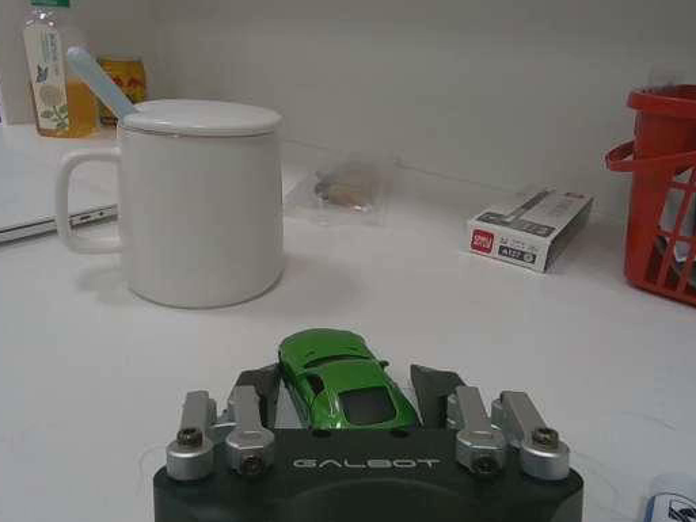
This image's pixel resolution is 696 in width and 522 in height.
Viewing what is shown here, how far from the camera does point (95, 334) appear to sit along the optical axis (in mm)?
247

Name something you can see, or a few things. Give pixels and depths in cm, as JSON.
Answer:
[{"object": "green toy car", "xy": [342, 372], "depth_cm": 19.2}, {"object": "white mug", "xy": [202, 201], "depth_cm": 25.6}]

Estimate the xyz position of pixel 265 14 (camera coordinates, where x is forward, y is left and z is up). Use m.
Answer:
(0.669, 0.105, 0.314)

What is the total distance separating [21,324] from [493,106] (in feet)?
1.465

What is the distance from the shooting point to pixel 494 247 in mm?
369

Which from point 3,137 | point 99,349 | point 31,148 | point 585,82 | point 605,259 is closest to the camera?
point 99,349

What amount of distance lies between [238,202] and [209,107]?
0.065m

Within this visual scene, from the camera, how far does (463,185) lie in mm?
552

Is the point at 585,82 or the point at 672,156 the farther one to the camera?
the point at 585,82

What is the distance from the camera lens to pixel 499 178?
541 mm

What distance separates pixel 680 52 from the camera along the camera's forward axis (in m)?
0.425

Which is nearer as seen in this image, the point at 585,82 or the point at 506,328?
the point at 506,328

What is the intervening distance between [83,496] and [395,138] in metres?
0.507

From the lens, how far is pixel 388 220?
433 millimetres

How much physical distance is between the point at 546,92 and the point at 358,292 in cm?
30.6

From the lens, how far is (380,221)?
0.423 meters

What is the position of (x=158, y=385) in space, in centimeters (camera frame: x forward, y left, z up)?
(21.6, 7.9, -5.2)

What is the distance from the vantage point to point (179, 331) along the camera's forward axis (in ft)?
0.838
